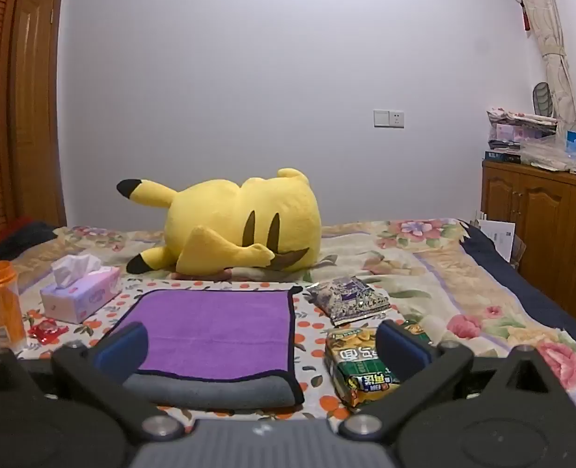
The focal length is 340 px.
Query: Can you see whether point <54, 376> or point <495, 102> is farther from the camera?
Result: Point <495, 102>.
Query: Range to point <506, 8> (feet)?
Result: Approximately 5.1 feet.
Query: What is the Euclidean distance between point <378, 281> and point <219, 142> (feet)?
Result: Approximately 4.5 feet.
